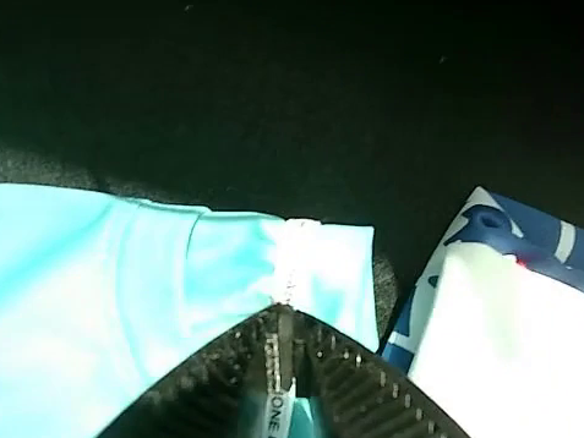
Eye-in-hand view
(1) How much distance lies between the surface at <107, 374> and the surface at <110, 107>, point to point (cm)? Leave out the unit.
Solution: 8.7
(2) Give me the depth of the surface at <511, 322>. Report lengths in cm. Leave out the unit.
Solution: 15.2
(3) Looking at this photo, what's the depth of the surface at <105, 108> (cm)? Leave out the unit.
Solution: 18.7
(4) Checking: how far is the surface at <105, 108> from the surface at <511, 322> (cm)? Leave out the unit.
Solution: 14.3
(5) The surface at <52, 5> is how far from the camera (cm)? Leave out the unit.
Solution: 18.9
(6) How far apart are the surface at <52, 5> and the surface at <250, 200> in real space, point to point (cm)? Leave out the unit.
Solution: 9.1
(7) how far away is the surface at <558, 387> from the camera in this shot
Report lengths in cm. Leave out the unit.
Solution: 15.1
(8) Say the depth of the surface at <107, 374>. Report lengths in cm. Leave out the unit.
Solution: 15.3
